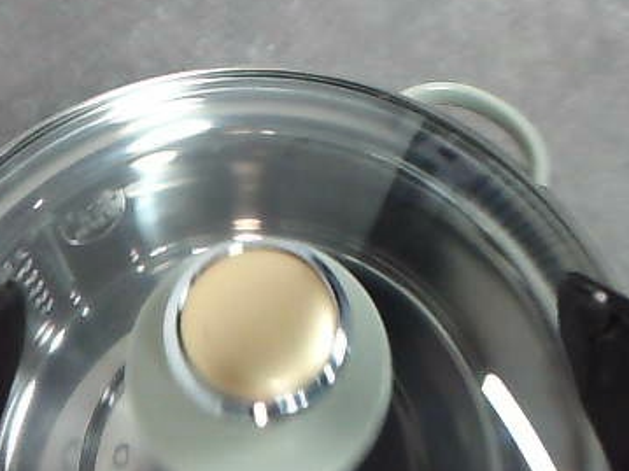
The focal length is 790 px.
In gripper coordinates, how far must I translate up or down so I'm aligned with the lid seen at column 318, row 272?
down 3.2 cm

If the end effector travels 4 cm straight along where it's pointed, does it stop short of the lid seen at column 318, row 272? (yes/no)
yes

